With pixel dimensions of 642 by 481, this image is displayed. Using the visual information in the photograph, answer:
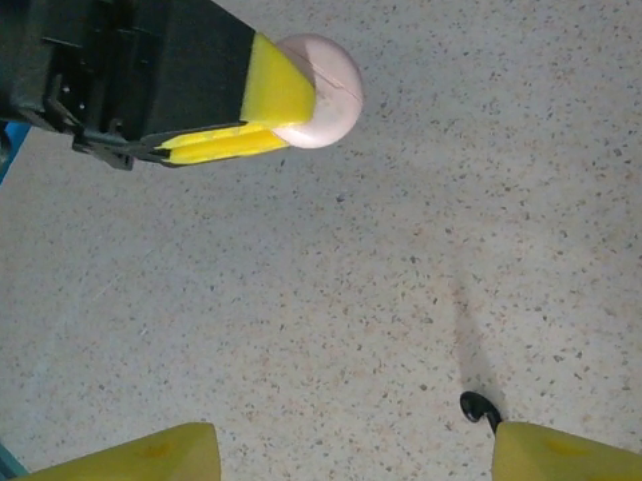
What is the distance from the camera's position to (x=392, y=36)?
380mm

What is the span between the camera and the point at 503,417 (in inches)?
9.94

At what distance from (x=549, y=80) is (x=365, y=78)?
0.129 meters

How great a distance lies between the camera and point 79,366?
43.3 centimetres

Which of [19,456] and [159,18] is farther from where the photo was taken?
[19,456]

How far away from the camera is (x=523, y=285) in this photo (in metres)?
0.270

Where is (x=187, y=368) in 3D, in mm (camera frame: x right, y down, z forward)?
(-93, 90, 371)

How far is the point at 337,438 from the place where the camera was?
294mm

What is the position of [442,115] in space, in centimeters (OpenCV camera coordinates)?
(7.8, -8.0, 33.4)

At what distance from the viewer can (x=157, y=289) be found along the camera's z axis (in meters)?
0.416

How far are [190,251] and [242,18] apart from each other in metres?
0.226

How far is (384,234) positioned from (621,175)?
5.31 inches

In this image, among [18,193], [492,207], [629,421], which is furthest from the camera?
[18,193]

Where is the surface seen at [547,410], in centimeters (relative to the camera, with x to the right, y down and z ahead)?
(10.9, 8.2, 24.3)

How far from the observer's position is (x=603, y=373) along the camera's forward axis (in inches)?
9.31

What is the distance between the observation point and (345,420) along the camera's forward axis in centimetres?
29.5

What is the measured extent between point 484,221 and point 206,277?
0.207m

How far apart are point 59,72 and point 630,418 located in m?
0.266

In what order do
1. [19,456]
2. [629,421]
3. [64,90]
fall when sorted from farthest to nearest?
1. [19,456]
2. [629,421]
3. [64,90]

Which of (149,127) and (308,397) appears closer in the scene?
(149,127)

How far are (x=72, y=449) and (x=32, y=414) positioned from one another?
0.218ft

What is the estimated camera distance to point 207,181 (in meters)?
0.430

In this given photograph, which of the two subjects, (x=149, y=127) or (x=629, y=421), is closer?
(x=149, y=127)
